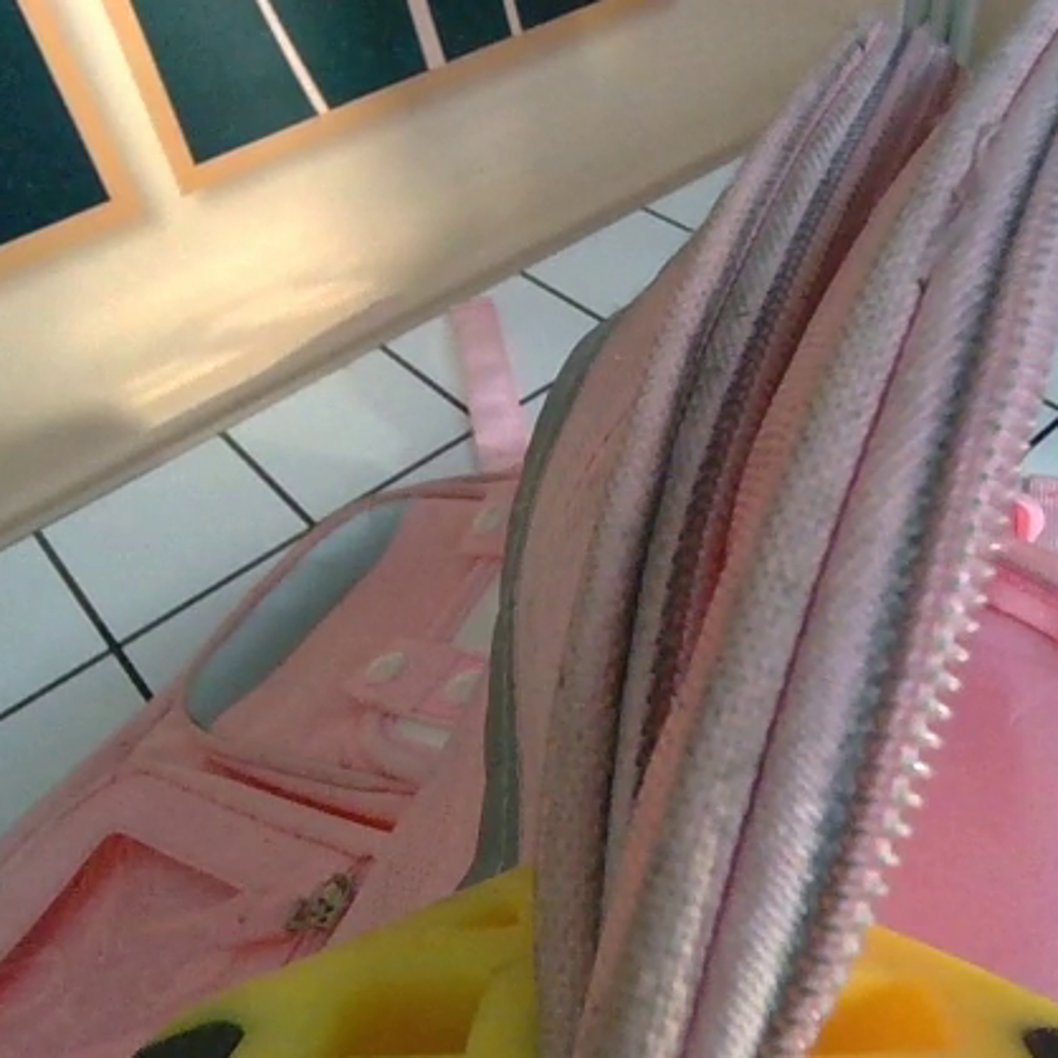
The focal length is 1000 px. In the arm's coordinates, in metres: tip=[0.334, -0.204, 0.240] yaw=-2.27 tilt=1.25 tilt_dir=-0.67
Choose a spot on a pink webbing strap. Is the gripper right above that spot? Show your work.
Pink webbing strap: at (499, 431)
Going straight down, the gripper lands at: (615, 922)
Gap right in the picture ≈ -0.071 m
Gap up in the picture ≈ 0.355 m
Picture right, in the arm's axes = (cos(yaw), sin(yaw)) = (cos(-2.27), sin(-2.27)) = (-0.644, -0.765)
Picture up, in the arm's axes = (-sin(yaw), cos(yaw)) = (0.765, -0.644)
Move = gap right · picture right + gap up · picture up = -0.071 · (-0.644, -0.765) + 0.355 · (0.765, -0.644) = (0.317, -0.174) m
New position = tip + move = (0.334, -0.204) + (0.317, -0.174) = (0.651, -0.378) m
Distance to move = √(0.317² + (-0.174)²) = 0.362 m
Lined up (within 0.02 m)? 0.362 ≥ 0.02, so no
